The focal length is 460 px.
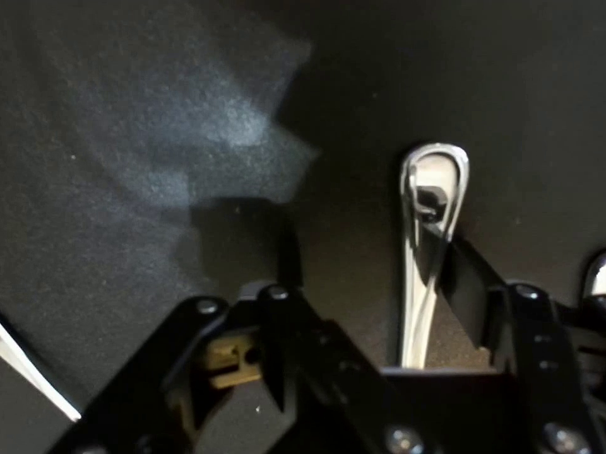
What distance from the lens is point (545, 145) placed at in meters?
0.16

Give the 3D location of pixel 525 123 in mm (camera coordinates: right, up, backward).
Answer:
(73, 34, -155)

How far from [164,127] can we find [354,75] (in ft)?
0.21

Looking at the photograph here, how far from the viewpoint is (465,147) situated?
0.16 m

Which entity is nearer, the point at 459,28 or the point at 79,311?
the point at 459,28

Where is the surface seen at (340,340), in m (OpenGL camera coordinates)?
(0.008, -0.024, -0.097)

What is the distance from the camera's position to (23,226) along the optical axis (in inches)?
6.34

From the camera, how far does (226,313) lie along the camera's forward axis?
4.53 inches

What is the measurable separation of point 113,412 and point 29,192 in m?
0.11

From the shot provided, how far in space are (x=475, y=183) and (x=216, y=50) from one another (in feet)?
0.32

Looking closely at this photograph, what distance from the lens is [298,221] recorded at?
0.537 ft

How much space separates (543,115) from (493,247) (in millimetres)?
48

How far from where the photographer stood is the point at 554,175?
0.16 metres

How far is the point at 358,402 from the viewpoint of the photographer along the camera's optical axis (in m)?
0.08

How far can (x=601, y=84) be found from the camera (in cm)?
15.1

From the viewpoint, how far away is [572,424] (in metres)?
0.07

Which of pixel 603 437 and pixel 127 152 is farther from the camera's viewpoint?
pixel 127 152

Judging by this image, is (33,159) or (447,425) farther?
(33,159)

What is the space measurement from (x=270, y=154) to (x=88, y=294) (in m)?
0.09

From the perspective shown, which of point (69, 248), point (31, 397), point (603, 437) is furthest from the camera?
point (31, 397)

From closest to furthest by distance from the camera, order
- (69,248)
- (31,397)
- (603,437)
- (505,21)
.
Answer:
(603,437) → (505,21) → (69,248) → (31,397)

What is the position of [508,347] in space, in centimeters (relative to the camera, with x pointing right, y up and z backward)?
(4.4, -2.6, -9.9)

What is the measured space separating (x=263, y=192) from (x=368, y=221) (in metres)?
0.04
